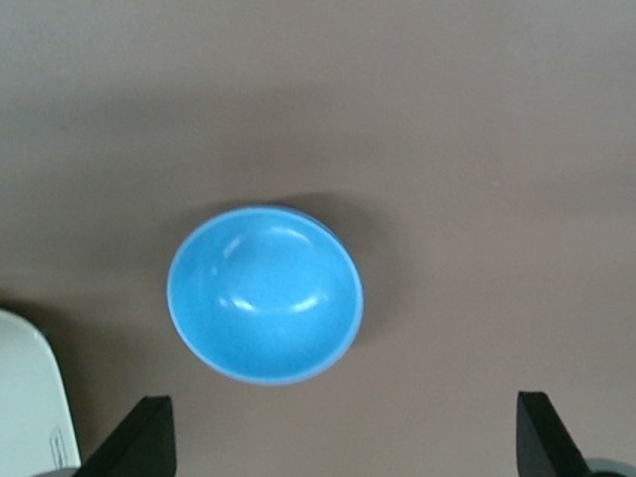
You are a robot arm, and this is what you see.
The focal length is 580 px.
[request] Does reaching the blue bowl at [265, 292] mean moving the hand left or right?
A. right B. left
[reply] B
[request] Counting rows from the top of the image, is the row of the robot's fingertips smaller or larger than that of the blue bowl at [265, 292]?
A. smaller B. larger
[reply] B
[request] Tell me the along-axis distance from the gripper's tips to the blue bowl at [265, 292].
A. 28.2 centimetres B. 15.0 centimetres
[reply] A
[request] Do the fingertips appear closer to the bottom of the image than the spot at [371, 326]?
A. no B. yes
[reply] B
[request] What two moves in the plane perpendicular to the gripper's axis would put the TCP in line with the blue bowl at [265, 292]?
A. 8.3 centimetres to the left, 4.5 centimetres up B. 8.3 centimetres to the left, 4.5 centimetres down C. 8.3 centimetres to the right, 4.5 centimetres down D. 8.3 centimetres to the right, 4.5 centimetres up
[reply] B
